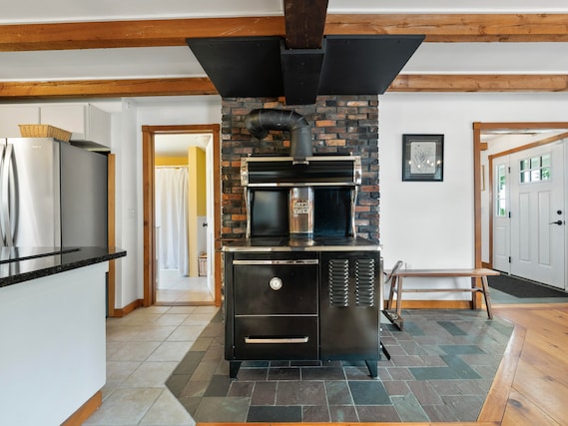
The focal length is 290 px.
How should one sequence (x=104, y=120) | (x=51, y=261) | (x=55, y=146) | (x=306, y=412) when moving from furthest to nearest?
(x=104, y=120) → (x=55, y=146) → (x=306, y=412) → (x=51, y=261)

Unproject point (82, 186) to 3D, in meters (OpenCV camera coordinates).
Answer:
(-2.00, -0.27, 2.97)

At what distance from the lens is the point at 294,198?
2603 millimetres

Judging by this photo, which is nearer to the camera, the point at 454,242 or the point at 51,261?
the point at 51,261

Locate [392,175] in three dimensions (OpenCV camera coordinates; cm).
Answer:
(125, -43, 327)

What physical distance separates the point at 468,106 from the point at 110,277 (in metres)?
4.43

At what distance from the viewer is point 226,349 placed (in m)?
1.94

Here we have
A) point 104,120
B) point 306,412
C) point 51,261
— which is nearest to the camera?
point 51,261

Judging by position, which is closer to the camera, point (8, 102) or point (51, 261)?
point (51, 261)

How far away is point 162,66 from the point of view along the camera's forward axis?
2.78 meters

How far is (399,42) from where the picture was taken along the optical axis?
2061 mm

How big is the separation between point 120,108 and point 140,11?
57.5 inches

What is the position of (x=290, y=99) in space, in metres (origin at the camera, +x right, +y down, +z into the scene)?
(0.07, -1.08, 2.74)

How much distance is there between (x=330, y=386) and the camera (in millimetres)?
1849

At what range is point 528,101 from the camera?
125 inches

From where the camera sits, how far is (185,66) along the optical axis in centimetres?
277

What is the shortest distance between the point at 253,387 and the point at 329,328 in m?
0.62

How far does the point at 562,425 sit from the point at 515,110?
313 centimetres

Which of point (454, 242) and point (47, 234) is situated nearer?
point (47, 234)

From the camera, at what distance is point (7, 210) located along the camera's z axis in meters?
2.64

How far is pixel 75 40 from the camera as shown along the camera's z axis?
218 centimetres

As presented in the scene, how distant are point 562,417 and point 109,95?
14.1 feet

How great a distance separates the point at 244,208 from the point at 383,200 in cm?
159
